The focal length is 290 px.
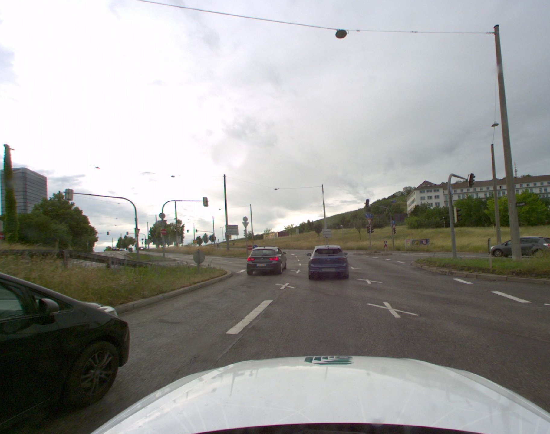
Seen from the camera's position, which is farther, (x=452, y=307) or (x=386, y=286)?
(x=386, y=286)

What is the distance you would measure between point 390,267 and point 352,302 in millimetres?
9313

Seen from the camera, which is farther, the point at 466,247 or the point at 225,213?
the point at 225,213

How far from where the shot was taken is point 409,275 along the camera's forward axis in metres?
12.1

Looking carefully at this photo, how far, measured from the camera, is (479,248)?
2739cm

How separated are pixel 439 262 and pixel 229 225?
3555 cm

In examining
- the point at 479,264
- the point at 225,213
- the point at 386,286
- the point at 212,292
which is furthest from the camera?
the point at 225,213

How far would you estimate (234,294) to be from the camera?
9.61 metres

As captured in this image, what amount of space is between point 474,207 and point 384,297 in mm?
81931

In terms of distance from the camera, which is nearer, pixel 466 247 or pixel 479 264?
pixel 479 264

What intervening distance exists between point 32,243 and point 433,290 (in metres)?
44.5

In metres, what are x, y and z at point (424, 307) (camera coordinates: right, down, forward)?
(3.57, 2.12, 6.37)

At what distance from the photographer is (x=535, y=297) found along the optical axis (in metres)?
6.50

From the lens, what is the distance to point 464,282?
923 cm

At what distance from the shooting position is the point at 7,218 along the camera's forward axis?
3355cm

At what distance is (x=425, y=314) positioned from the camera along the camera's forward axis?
18.8 feet

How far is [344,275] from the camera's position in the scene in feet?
37.8

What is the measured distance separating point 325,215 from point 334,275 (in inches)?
1684

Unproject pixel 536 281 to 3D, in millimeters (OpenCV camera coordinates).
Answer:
(8878, 2125, 8516)

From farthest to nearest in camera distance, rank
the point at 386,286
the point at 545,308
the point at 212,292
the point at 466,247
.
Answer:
1. the point at 466,247
2. the point at 212,292
3. the point at 386,286
4. the point at 545,308

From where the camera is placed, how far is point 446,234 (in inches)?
1916

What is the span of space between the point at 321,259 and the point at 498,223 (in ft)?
82.1

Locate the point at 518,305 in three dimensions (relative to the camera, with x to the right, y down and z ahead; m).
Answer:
(5.73, 2.03, 5.92)
